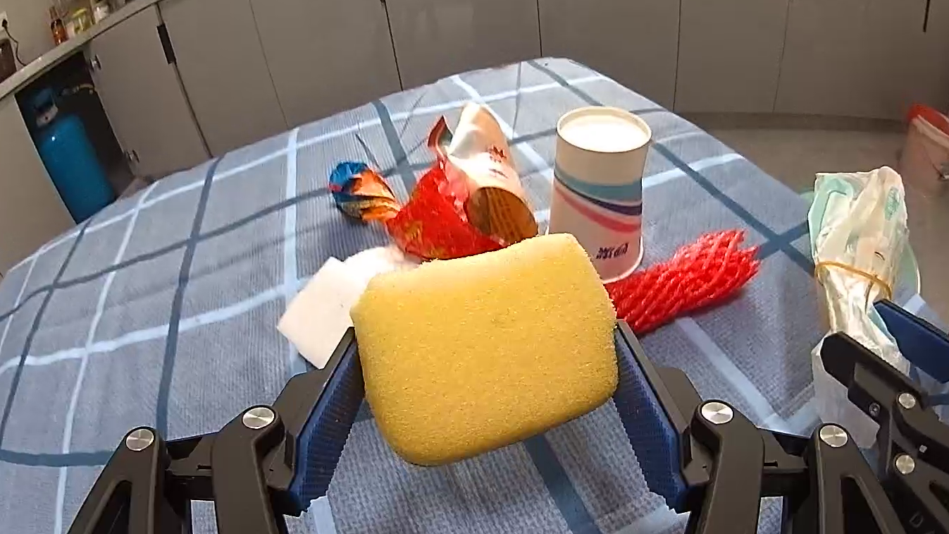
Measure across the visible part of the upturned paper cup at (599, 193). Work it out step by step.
True span ≈ 5.1 cm
Edge pixels: (551, 190), (642, 196)
Apparent span = sqrt((642 - 551)^2 + (196 - 190)^2) = 91 px
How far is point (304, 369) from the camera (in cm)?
21.9
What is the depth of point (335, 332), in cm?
20.1
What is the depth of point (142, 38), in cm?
109.0
